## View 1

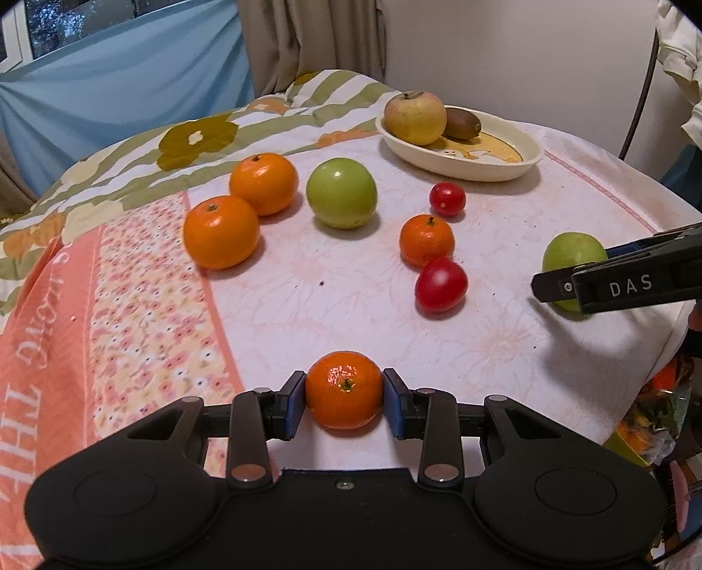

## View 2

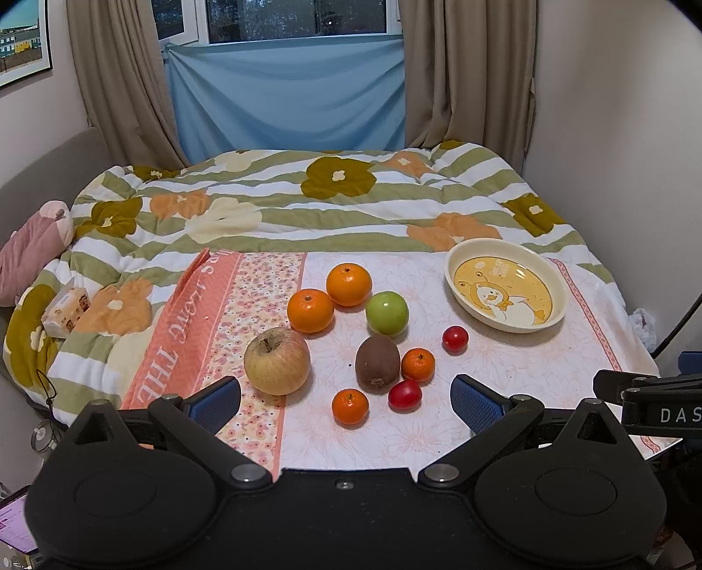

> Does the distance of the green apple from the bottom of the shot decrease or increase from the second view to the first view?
Increase
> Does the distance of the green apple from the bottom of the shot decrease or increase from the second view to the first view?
Increase
